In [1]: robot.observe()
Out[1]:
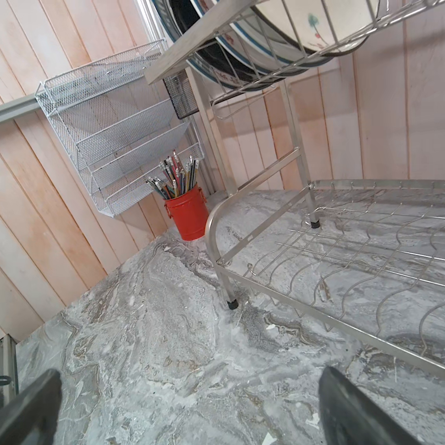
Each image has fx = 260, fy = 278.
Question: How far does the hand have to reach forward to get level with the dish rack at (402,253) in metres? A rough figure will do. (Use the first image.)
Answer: Around 0.26 m to go.

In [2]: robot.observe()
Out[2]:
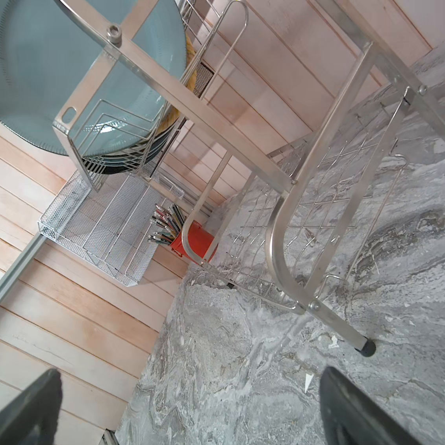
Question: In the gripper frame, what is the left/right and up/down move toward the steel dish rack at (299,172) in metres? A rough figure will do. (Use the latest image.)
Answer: Correction is 0.10 m right and 0.03 m up.

